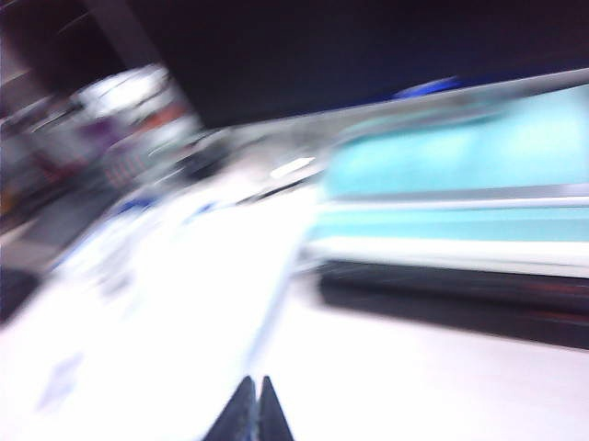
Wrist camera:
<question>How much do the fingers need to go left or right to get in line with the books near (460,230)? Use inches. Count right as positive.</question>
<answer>5.5</answer>
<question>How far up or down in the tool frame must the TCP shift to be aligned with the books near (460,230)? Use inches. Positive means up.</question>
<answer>-4.3</answer>
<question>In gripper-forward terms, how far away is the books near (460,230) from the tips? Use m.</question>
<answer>0.235</answer>
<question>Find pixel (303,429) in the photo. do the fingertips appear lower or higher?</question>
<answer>higher</answer>
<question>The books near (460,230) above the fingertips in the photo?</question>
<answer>yes</answer>
